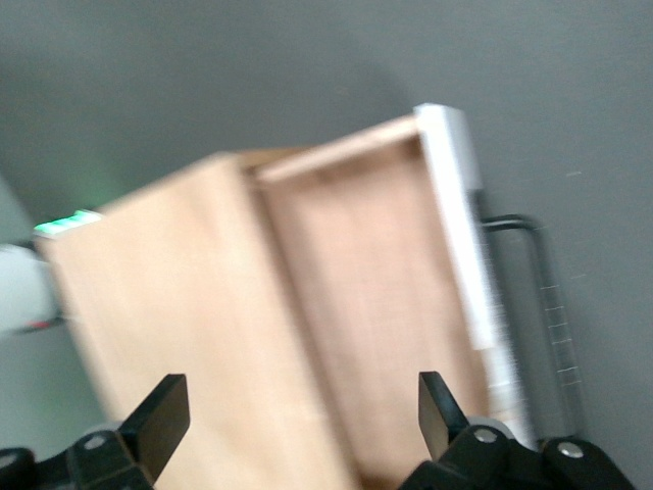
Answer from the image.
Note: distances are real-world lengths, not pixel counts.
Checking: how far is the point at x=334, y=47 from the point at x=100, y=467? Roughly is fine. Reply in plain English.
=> The distance is about 42 cm.
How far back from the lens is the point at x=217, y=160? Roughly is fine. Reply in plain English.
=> Around 26 cm.
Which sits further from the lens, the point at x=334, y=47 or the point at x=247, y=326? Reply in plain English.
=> That's the point at x=334, y=47.
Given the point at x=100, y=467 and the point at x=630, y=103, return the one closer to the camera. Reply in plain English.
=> Closer: the point at x=100, y=467
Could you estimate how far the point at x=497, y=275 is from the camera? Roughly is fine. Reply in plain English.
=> Estimated at 40 cm.
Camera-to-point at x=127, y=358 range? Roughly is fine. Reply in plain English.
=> Its depth is about 36 cm.
